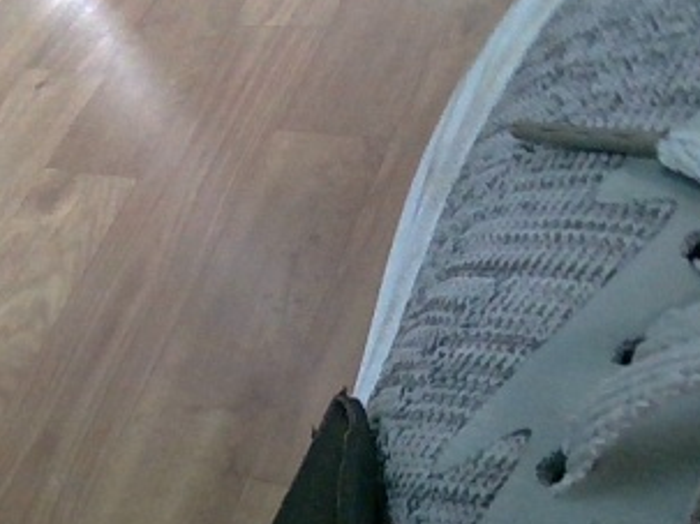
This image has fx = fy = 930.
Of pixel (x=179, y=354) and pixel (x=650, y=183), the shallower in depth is pixel (x=650, y=183).
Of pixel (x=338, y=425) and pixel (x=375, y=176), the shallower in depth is pixel (x=338, y=425).
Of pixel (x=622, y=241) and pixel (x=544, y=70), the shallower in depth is pixel (x=622, y=241).
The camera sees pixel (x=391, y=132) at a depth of 78 cm.
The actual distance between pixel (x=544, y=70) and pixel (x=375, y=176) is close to 64 cm.
